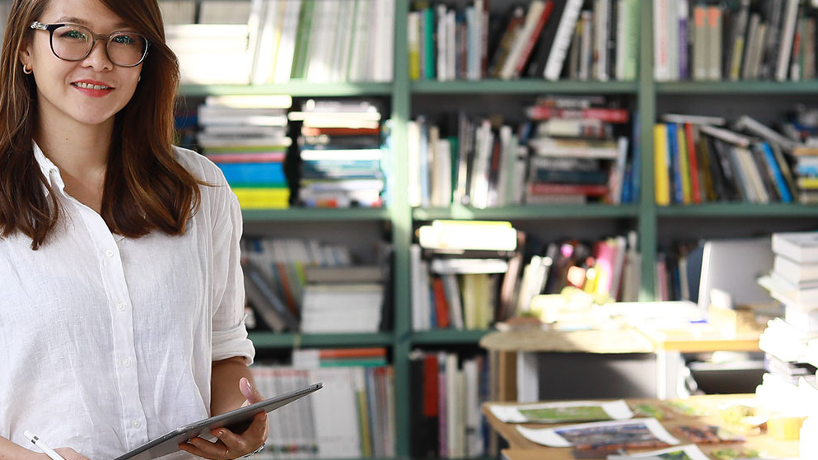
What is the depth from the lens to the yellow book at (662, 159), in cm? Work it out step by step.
Edge pixels: (660, 122), (663, 205)
Physical span across the line of sight ≈ 31.3 cm
Apparent span = sqrt((663 - 660)^2 + (205 - 122)^2) = 83 px
Focal length ≈ 1170 px
Distance = focal length * physical span / apparent span = 1170 * 31.3 / 83 = 441.2 cm
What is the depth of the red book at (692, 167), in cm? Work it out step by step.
Edge pixels: (689, 123), (698, 203)
Physical span across the line of sight ≈ 30.4 cm
Apparent span = sqrt((698 - 689)^2 + (203 - 123)^2) = 81 px
Distance = focal length * physical span / apparent span = 1170 * 30.4 / 81 = 439.1 cm
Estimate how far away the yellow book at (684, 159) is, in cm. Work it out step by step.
Edge pixels: (680, 124), (687, 203)
Physical span across the line of sight ≈ 30.0 cm
Apparent span = sqrt((687 - 680)^2 + (203 - 124)^2) = 79 px
Distance = focal length * physical span / apparent span = 1170 * 30.0 / 79 = 444.3 cm
